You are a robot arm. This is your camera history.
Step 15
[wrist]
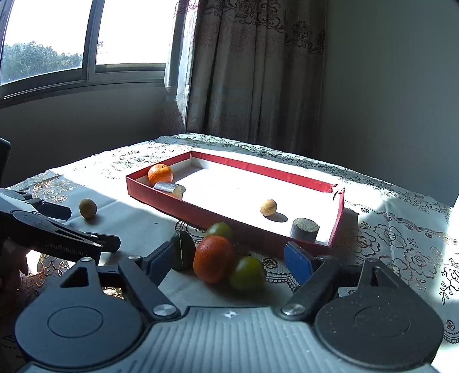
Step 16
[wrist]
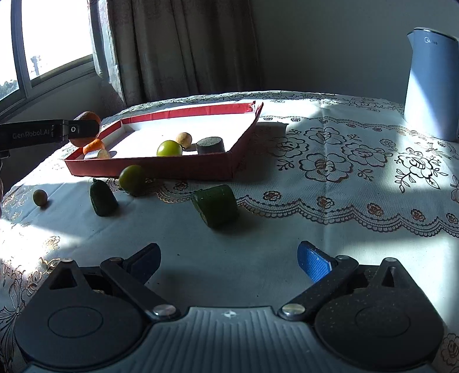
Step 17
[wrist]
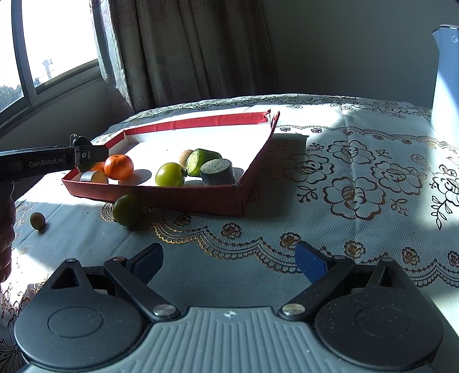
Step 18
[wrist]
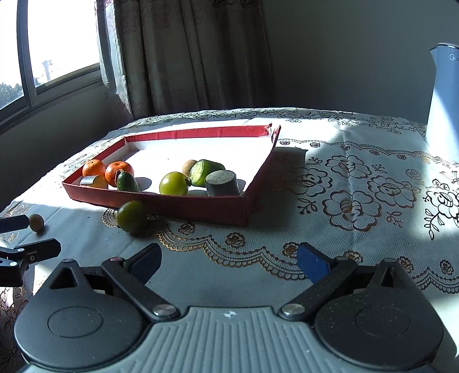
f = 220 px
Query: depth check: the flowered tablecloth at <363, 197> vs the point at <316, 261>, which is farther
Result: the flowered tablecloth at <363, 197>
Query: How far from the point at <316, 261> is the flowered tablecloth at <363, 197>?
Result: 6.3 inches
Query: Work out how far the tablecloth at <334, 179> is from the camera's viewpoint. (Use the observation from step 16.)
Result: 8.6 inches
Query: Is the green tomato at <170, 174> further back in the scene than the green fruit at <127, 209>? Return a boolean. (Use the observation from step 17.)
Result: true
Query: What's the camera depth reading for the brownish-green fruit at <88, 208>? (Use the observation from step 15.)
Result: 10.3 inches
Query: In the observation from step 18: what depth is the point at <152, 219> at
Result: 9.2 inches
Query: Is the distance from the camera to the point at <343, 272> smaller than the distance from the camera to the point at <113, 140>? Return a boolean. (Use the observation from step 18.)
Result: true
